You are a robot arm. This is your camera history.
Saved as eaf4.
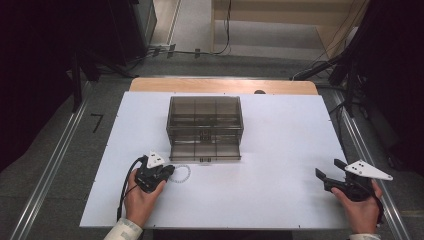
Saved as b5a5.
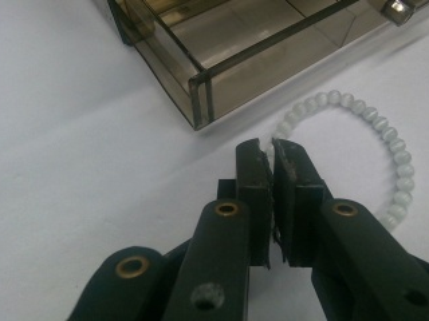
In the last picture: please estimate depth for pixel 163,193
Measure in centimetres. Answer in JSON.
{"estimate_cm": 11.0}

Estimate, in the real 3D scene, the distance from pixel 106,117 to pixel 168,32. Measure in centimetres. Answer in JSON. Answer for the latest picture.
{"estimate_cm": 4.6}

